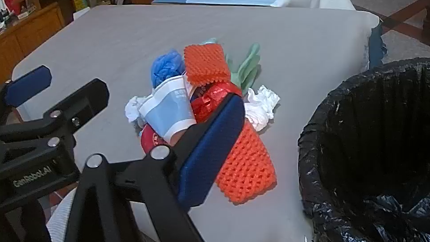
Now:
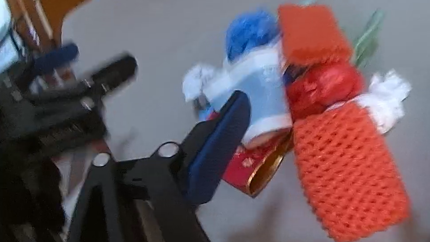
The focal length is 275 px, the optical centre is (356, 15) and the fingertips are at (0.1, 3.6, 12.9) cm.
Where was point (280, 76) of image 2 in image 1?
[186, 94]
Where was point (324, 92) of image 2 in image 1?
[215, 103]
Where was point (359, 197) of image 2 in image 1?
[242, 171]
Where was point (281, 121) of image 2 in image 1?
[188, 124]
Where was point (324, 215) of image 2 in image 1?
[224, 187]
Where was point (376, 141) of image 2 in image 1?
[249, 133]
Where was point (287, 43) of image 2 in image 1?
[188, 72]
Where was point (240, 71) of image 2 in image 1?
[160, 94]
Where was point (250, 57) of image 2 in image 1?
[165, 83]
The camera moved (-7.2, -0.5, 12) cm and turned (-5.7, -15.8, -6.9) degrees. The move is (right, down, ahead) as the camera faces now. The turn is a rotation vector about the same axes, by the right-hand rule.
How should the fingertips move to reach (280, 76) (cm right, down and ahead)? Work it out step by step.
Same point in image 1: (186, 94)
Lens distortion: too large to triangulate
Depth by eye ≈ 23.1 cm
Right of the camera ≈ -6.6 cm
Down from the camera ≈ 5.4 cm
Offset = (right, down, depth) − fingertips = (-6.6, 5.4, 23.1) − (0.1, 3.6, 12.9) = (-6.7, 1.8, 10.2) cm
Between the fingers? no
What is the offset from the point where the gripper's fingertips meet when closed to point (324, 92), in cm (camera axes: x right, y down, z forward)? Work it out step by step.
Same point in image 1: (215, 103)
Lens distortion: too large to triangulate
Depth by eye ≈ 24.2 cm
Right of the camera ≈ -2.9 cm
Down from the camera ≈ 7.0 cm
Offset = (right, down, depth) − fingertips = (-2.9, 7.0, 24.2) − (0.1, 3.6, 12.9) = (-3.0, 3.4, 11.3) cm
Between the fingers? no
